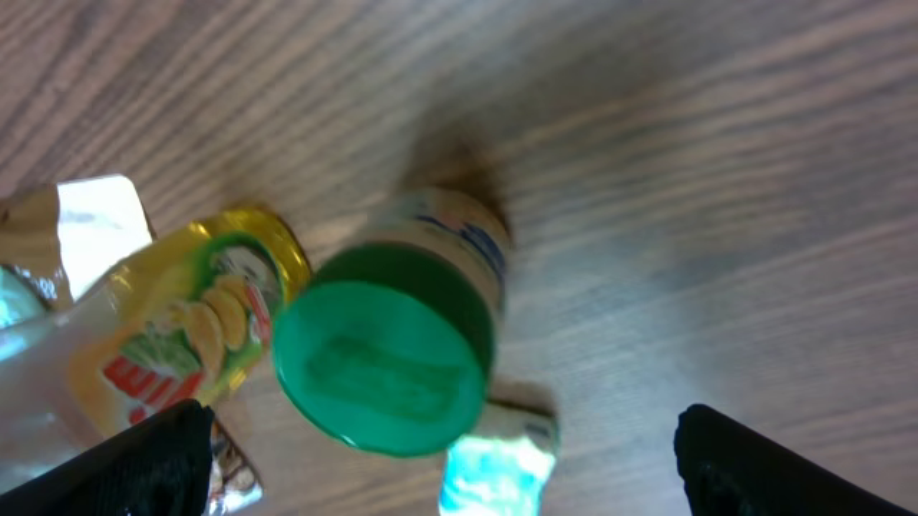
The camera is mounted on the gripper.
> To center the gripper's aim on the teal packet at 502,457, which vertical direction in the camera picture?
down
> The teal packet at 502,457: still ahead of the fingertips after they advance 41 millimeters in the direction they face?
yes
> Distance of the green-lidded container at 387,330 from the gripper fingertips?
40 millimeters
> Tell me the sideways distance I'd have to cover to line up with the teal packet at 502,457.
right: 22 millimeters
